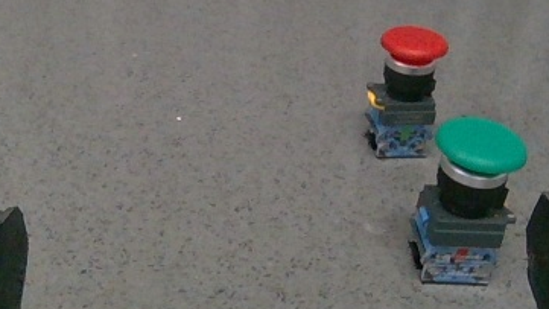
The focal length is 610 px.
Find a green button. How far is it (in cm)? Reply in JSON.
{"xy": [476, 145], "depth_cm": 25.3}
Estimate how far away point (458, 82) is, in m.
0.47
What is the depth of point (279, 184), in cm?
35.3
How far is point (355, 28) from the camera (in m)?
0.56
